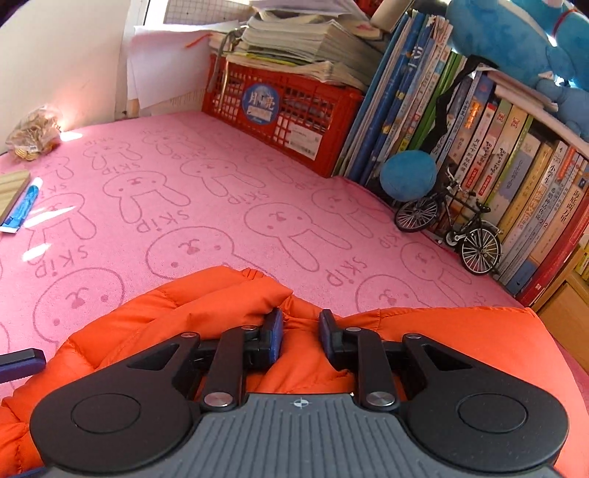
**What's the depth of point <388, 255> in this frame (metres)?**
approximately 0.284 metres

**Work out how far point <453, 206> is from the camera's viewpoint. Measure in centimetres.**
approximately 32.8 centimetres

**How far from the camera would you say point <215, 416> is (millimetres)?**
approximately 50 millimetres

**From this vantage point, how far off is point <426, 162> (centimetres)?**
approximately 30.4 centimetres

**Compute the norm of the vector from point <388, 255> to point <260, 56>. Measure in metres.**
approximately 0.308 metres

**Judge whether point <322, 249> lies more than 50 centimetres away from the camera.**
nope

